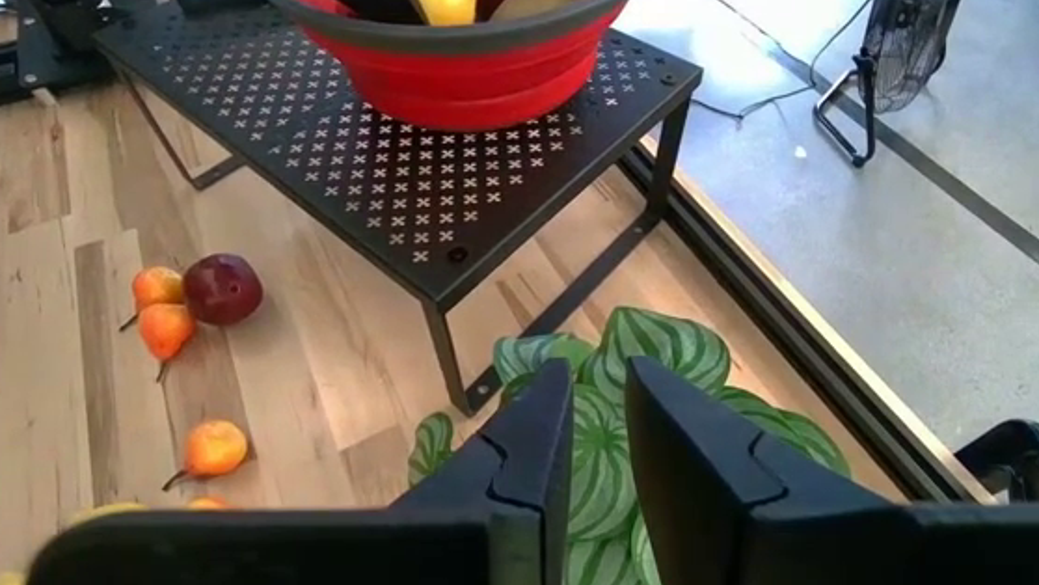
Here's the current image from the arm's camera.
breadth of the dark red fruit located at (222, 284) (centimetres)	4.6
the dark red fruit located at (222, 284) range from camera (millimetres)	384
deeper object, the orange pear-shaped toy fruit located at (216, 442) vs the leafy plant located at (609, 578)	orange pear-shaped toy fruit
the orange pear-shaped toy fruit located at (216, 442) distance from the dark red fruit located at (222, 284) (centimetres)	10.2
